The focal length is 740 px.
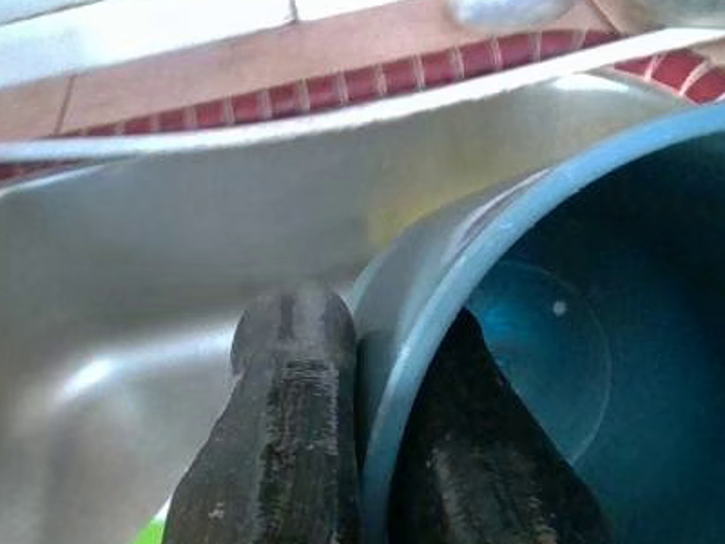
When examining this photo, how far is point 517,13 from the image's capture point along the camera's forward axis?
355 millimetres

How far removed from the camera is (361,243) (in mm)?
416

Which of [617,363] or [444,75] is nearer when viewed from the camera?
[617,363]

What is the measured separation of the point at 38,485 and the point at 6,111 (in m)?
0.213

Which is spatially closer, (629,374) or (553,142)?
(629,374)

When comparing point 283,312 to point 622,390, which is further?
point 622,390

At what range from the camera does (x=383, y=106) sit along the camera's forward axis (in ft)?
1.141

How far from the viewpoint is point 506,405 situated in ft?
0.226

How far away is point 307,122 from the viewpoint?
348mm

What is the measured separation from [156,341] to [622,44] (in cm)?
30.1

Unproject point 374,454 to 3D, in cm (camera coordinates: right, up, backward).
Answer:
(0.1, -1.6, -6.5)

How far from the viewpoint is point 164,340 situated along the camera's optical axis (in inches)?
17.23

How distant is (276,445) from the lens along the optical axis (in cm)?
6.2

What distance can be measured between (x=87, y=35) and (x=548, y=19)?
9.74 inches

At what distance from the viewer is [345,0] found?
1.325 feet

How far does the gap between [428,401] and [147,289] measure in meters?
0.370

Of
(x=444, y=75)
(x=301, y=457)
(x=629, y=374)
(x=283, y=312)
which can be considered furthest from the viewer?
(x=444, y=75)

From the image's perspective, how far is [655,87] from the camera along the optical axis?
334 millimetres

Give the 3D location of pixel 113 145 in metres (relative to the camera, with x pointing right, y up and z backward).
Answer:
(-0.124, 0.062, -0.349)

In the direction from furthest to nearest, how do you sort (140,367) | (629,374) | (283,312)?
1. (140,367)
2. (629,374)
3. (283,312)

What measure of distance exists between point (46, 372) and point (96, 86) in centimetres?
16.9

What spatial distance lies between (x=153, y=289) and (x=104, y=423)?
8.9 cm

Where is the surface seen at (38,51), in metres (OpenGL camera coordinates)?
(-0.185, 0.126, -0.397)
